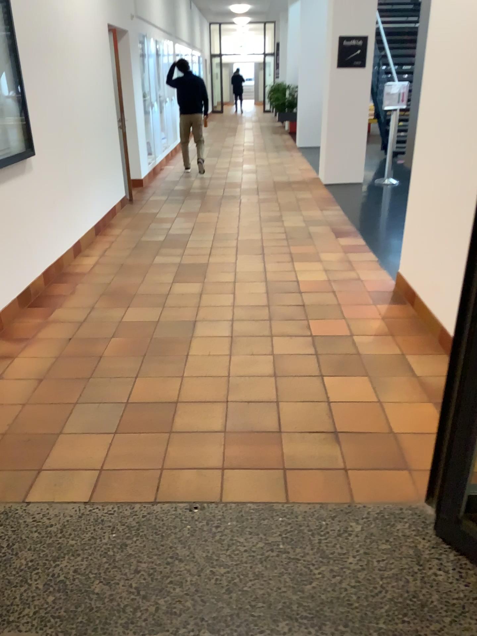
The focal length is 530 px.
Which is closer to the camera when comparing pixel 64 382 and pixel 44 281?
pixel 64 382

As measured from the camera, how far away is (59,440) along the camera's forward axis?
2.36 meters

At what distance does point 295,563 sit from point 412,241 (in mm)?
2567

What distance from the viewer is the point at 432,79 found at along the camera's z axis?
3.32m

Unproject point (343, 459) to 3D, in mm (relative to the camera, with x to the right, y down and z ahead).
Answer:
(440, 621, 2201)

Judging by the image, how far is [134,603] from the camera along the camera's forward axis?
5.29 feet

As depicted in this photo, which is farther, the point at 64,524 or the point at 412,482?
the point at 412,482

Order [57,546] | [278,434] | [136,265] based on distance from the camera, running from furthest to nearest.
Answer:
[136,265]
[278,434]
[57,546]

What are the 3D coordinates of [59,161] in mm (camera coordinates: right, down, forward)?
(-1511, -1271, 4477)

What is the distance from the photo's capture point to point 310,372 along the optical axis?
2.87m

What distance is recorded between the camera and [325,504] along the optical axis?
1.99 m

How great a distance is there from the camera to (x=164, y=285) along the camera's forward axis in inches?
163

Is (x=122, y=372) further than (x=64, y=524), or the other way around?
(x=122, y=372)

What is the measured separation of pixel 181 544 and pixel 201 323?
182 centimetres

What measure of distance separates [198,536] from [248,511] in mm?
213

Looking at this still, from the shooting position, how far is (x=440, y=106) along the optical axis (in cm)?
318

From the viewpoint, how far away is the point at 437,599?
1.61 m

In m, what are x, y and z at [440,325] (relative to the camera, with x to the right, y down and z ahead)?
(1.21, 0.09, 3.14)

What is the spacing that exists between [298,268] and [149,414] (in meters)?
2.31

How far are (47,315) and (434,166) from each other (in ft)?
8.94

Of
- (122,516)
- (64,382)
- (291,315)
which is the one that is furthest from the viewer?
(291,315)

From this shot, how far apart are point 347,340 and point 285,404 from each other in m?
0.83

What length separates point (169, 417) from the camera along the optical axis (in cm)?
249
